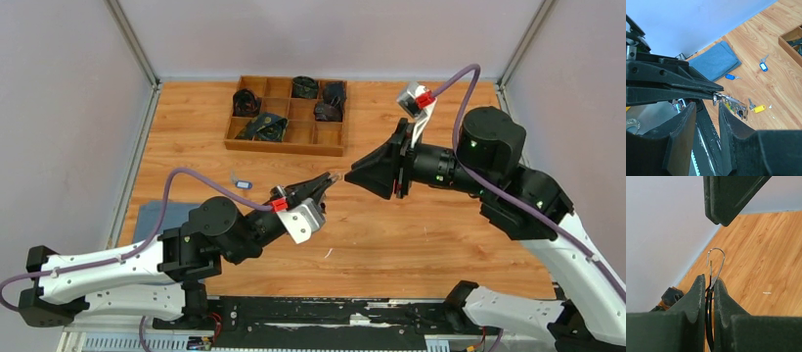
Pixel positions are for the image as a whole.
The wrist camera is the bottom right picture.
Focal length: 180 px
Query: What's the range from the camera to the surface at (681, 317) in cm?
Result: 4 cm
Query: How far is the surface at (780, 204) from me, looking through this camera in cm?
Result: 81 cm
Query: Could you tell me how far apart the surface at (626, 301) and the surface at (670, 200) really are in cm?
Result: 45 cm
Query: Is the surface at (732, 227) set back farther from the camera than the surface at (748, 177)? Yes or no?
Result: Yes
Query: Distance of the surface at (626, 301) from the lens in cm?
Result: 71 cm
